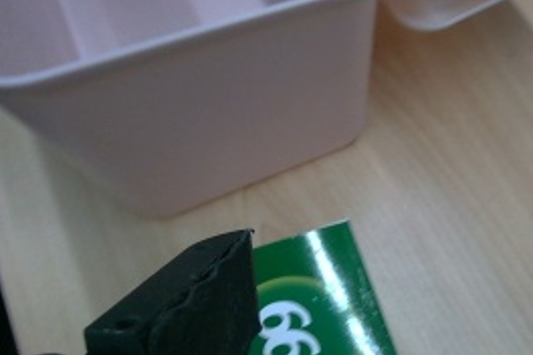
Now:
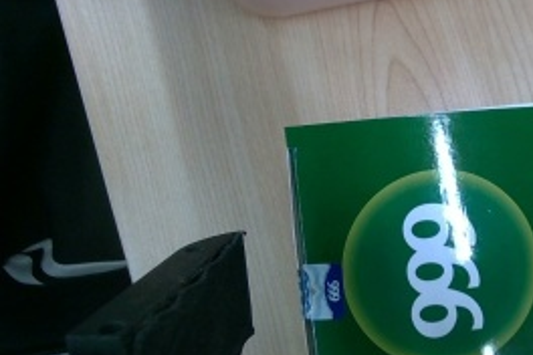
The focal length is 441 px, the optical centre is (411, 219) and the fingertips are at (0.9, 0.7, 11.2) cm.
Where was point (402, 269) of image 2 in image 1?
[260, 354]
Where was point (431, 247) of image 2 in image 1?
[278, 333]
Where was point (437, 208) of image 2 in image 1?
[279, 305]
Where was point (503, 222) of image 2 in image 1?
[326, 305]
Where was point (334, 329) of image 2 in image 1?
out of view
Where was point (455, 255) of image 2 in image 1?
[297, 334]
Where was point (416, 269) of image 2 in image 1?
[271, 351]
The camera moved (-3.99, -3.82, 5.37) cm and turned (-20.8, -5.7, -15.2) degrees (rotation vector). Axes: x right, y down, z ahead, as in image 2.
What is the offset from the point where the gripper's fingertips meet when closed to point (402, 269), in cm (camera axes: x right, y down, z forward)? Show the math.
In image 1: (260, 354)
Lens distortion: small
With the camera's turn undone = (260, 354) rotated by (20.8, 5.7, 15.2) degrees = (303, 154)
Disparity in y = 154 - 269 = -115 px
Pixels from centre = 154 - 219 = -65 px
Depth = (focal length × move down - pixels from centre × move ahead) / disparity = (441 × (-3.82) - (-65) × 5.37) / (-115) = (-1684.62 - (-349.05)) / (-115) = -1335.57 / (-115) = 11.6 cm
Right of the camera = (x - centre x) × depth / focal length = (402 - 411) × 11.6 / 441 = -0.2 cm
Down from the camera = (y - centre y) × depth / focal length = (269 - 219) × 11.6 / 441 = 1.3 cm
Offset = (right, down, depth) - fingertips = (-0.2, 1.3, 11.6) - (0.9, 0.7, 11.2) = (-1.1, 0.6, 0.4) cm
Between the fingers? yes
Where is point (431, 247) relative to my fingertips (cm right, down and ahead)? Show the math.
In image 1: (278, 333)
Lens distortion: small
With the camera's turn undone = (278, 333) rotated by (20.8, 5.7, 15.2) degrees = (323, 140)
Disparity in x = 323 - 431 = -108 px
Pixels from centre = 323 - 411 = -88 px
Depth = (focal length × move right - pixels from centre × move ahead) / disparity = (441 × (-3.99) - (-88) × 5.37) / (-108) = (-1759.59 - (-472.56)) / (-108) = -1287.03 / (-108) = 11.9 cm
Right of the camera = (x - centre x) × depth / focal length = (431 - 411) × 11.9 / 441 = 0.5 cm
Down from the camera = (y - centre y) × depth / focal length = (247 - 219) × 11.9 / 441 = 0.8 cm
Offset = (right, down, depth) - fingertips = (0.5, 0.8, 11.9) - (0.9, 0.7, 11.2) = (-0.4, 0.1, 0.7) cm
Between the fingers? maybe
